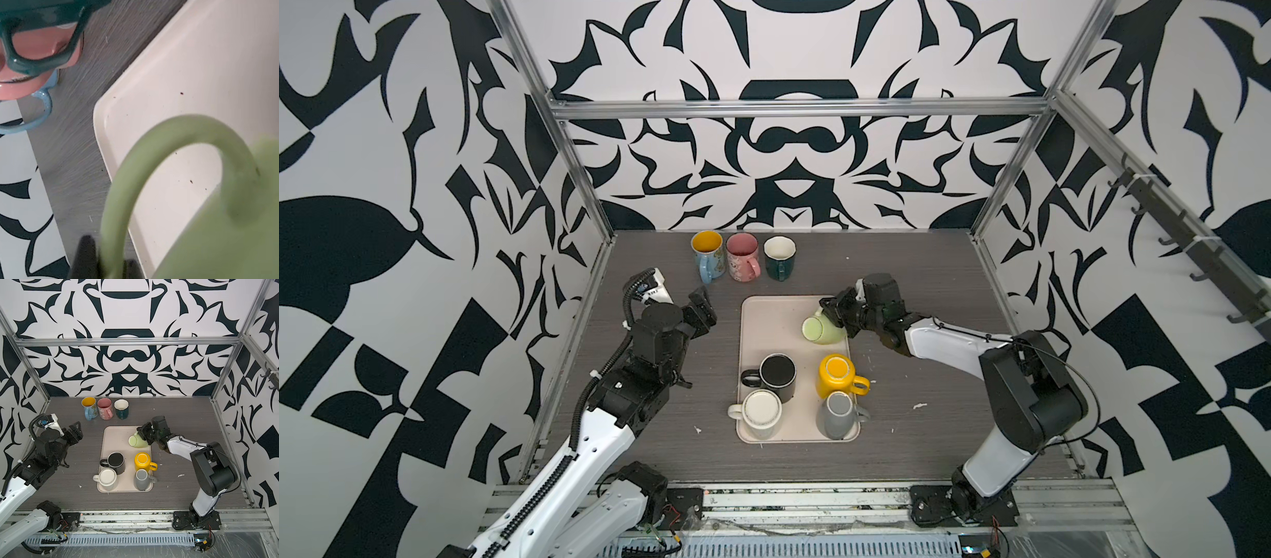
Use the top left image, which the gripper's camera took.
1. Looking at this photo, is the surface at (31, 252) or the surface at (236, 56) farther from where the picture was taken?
the surface at (31, 252)
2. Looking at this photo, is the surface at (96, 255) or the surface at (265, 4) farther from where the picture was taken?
the surface at (265, 4)
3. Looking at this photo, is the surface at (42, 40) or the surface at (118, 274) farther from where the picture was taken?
the surface at (42, 40)
